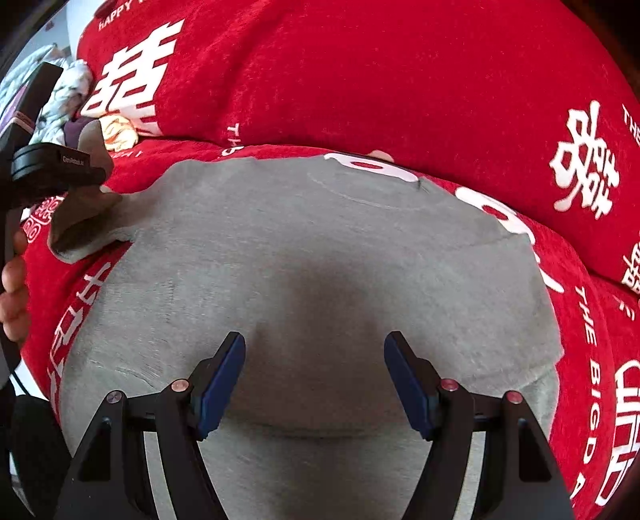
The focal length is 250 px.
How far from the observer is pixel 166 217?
0.728 feet

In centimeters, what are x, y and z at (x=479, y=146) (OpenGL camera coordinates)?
(21.7, 16.6, -23.7)

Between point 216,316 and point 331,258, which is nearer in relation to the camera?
point 216,316

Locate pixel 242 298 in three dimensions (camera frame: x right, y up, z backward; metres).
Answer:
(-0.050, -0.018, -0.167)

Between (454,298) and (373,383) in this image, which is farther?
(454,298)

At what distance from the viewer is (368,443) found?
0.347ft

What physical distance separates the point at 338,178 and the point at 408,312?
0.183 m

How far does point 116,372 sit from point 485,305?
28.8cm

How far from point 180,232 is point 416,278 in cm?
21.4

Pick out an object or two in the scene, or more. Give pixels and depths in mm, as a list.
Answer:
- red cover [360,80]: 236 mm

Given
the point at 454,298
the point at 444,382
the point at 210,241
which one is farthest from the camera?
the point at 210,241

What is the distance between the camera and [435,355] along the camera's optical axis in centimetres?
14.3

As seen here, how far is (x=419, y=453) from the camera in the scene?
0.098 metres

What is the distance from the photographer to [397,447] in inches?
4.02

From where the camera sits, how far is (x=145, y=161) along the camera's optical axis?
345 mm

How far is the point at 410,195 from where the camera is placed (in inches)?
10.24

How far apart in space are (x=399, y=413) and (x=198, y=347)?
12.5 cm

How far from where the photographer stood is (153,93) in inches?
11.76
